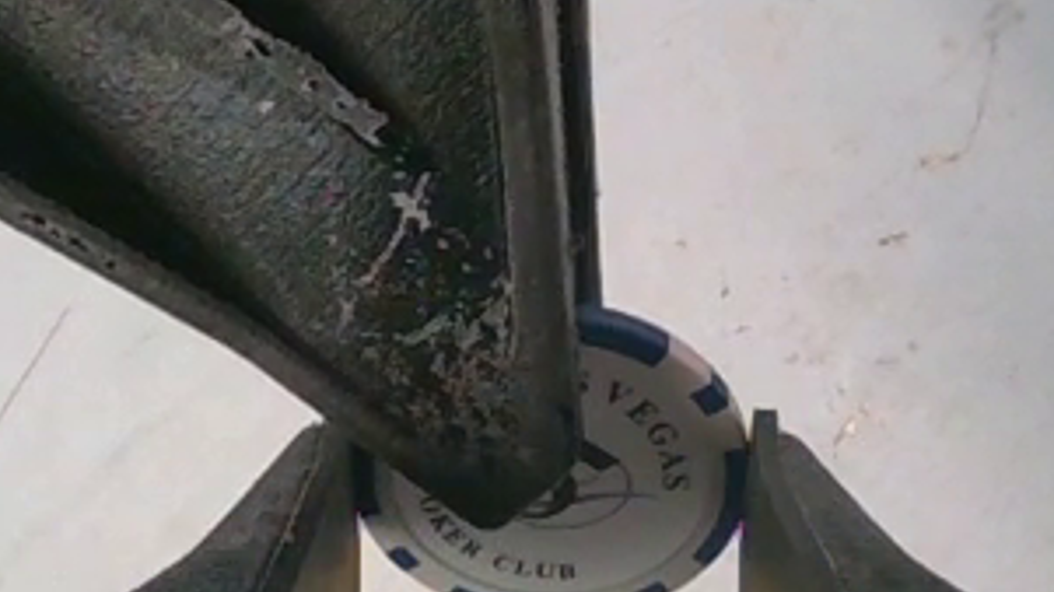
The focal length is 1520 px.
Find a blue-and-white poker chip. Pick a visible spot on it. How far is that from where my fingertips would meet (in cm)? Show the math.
Where the fingertips would meet: at (553, 463), depth ≈ 14.9 cm
Blue-and-white poker chip: at (635, 520), depth ≈ 14.9 cm
Forward = object depth - fingertip depth = 14.9 - 14.9 = 0.0 cm
Right of the fingertips ≈ 0.8 cm
Down from the fingertips ≈ 0.6 cm
Total distance = √(forward² + right² + down²) = √(0.0² + 0.8² + 0.6²) = 1.0 cm
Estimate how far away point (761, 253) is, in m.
0.31
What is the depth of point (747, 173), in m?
0.31
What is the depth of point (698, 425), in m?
0.14
